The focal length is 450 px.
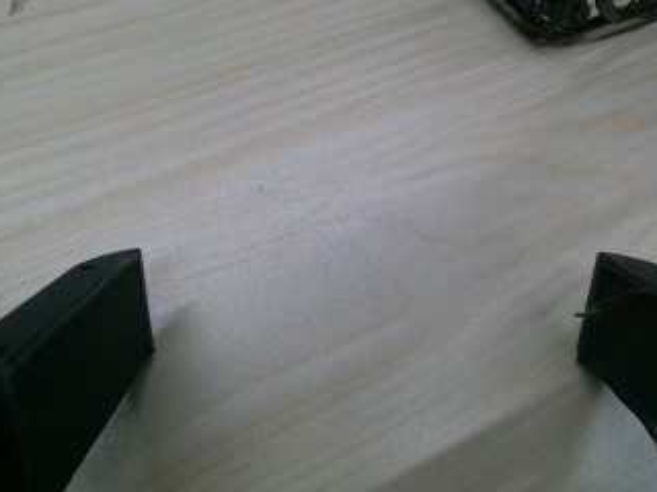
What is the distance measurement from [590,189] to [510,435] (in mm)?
68

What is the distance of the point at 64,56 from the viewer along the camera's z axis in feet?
0.457

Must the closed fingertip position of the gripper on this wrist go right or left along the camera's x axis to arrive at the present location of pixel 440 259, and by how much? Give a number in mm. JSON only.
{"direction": "right", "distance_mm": 19}

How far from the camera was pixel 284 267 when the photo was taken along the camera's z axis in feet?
0.355

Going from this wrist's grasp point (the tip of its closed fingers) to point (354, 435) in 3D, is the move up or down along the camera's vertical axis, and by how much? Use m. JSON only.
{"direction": "down", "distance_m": 0.032}

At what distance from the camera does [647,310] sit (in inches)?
2.79

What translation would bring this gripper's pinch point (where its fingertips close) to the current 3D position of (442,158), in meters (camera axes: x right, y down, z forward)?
(0.023, -0.031, 0.009)

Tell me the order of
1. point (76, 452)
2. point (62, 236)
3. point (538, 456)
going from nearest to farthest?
point (76, 452)
point (538, 456)
point (62, 236)

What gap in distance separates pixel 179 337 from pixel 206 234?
26 mm

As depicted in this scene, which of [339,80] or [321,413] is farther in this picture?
[339,80]

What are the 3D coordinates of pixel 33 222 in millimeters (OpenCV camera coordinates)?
(-76, -6, 113)

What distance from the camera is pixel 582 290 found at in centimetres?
10.6

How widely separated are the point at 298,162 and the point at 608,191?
0.083 meters

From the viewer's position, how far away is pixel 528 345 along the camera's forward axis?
0.100 meters

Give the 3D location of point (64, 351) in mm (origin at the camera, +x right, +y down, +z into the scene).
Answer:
(-37, 15, 62)

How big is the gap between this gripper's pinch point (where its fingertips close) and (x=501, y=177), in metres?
0.046

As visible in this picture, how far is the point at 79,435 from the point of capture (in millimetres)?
66

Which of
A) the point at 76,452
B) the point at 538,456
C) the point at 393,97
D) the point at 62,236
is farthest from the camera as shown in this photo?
the point at 393,97

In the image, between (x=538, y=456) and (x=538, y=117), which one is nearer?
(x=538, y=456)

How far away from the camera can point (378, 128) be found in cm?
12.7

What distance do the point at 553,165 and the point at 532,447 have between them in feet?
0.240

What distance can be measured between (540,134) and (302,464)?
10.6 cm

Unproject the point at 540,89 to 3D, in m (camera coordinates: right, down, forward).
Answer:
(0.064, -0.047, 0.133)

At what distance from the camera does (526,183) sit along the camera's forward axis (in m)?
0.119

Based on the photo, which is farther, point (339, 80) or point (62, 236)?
point (339, 80)

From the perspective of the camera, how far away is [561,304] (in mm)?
104

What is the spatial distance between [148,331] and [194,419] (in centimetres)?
2.1
